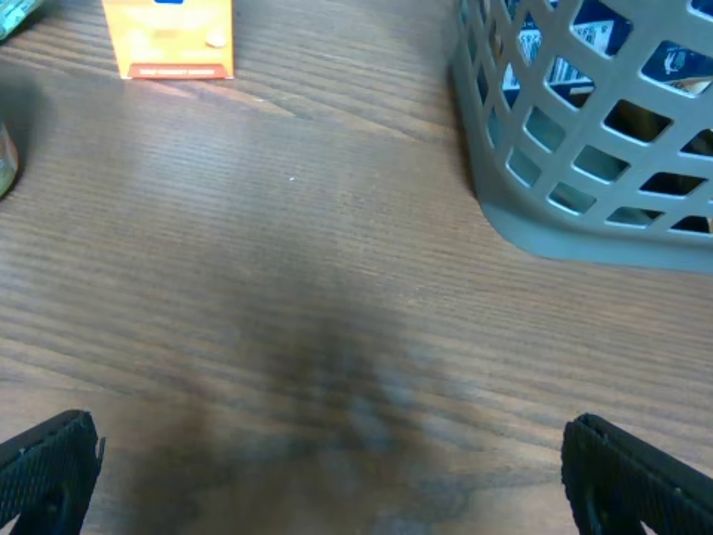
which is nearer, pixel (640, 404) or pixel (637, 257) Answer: Of the two, pixel (640, 404) and pixel (637, 257), the one nearest the camera is pixel (640, 404).
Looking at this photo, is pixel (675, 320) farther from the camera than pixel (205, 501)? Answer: yep
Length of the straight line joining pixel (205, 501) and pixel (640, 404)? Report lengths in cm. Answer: Pixel (205, 501) and pixel (640, 404) sit about 19.5 cm from each other.
